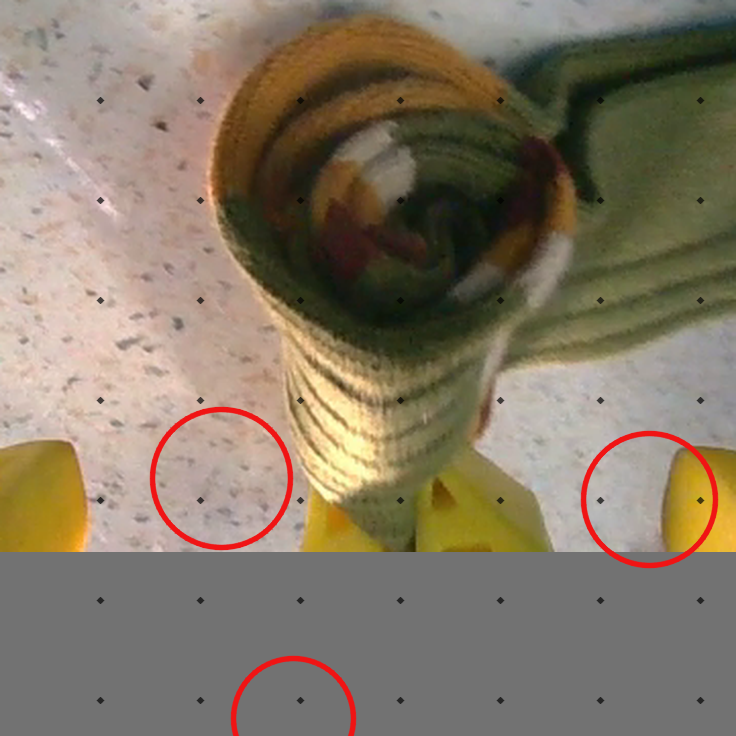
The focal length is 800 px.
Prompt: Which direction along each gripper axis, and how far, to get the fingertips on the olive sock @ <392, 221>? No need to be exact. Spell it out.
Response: Right: zero centimetres; up: one centimetre; forward: four centimetres.

